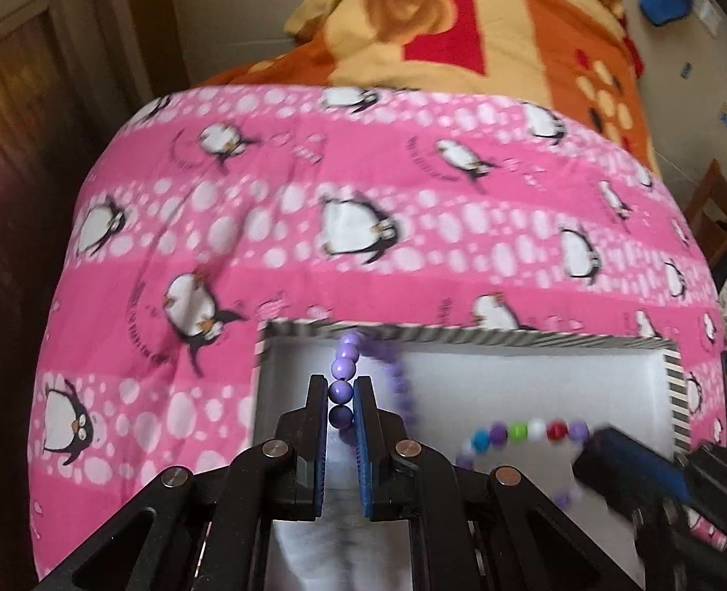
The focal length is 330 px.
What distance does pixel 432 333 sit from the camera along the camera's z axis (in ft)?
0.522

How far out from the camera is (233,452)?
0.467ft

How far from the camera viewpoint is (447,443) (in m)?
0.161

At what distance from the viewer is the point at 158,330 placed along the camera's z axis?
0.156m

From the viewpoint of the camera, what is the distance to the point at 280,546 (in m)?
0.098

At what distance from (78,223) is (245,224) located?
0.146 meters

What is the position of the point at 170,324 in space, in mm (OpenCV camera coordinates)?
(-108, 15, 159)

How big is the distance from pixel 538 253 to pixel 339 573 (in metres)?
0.242

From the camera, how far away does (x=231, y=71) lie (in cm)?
31.8

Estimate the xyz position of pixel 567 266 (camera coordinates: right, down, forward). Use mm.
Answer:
(168, -26, 229)

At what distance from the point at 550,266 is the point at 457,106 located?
16.3 cm

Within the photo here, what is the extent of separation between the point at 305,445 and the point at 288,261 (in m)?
0.134

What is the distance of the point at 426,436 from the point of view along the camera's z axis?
0.161m

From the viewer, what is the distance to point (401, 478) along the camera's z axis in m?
0.070

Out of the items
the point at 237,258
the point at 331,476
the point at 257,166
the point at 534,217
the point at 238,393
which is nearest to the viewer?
the point at 331,476

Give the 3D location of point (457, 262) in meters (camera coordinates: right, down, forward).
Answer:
(0.063, -0.022, 0.211)

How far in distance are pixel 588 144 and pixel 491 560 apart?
1.243 feet

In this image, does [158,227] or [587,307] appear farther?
[587,307]

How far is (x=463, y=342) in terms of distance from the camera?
0.170m

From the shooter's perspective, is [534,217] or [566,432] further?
[534,217]

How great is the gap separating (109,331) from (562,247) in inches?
12.97

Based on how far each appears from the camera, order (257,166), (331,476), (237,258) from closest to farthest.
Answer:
(331,476) → (237,258) → (257,166)

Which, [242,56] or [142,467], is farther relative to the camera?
[242,56]
